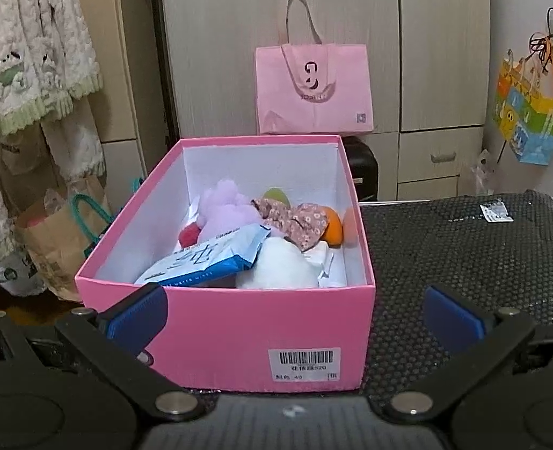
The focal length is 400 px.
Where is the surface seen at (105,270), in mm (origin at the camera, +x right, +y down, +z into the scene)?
(-135, 37, 296)

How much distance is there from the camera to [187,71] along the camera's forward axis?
3.572 feet

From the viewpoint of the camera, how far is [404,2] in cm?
104.0

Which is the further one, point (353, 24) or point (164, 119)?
point (164, 119)

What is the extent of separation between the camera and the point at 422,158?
1315 mm

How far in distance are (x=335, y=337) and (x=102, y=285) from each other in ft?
0.525

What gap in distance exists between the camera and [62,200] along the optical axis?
1144 millimetres

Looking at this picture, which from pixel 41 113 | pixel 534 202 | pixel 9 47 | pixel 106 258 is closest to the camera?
pixel 106 258

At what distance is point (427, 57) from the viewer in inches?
44.69

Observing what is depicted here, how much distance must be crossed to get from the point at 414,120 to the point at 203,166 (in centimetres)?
95.3

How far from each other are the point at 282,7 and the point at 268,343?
1.030m

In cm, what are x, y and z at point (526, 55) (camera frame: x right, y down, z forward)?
(72.3, -47.7, 92.1)

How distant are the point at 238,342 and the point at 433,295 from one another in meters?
0.163

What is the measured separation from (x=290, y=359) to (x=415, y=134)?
1.162 m

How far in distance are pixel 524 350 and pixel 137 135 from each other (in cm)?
135.1

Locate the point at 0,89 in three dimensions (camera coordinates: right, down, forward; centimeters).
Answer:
(-66.2, -30.5, 75.0)

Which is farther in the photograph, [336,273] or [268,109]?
[268,109]

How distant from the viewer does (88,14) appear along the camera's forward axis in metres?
1.053

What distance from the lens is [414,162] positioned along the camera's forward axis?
1.318m

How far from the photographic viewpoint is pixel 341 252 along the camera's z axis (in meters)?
0.452

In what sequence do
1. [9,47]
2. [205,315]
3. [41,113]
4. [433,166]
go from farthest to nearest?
[433,166], [41,113], [9,47], [205,315]

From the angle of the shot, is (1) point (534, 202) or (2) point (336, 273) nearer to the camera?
(2) point (336, 273)

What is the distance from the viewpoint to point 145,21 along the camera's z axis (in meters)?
1.239
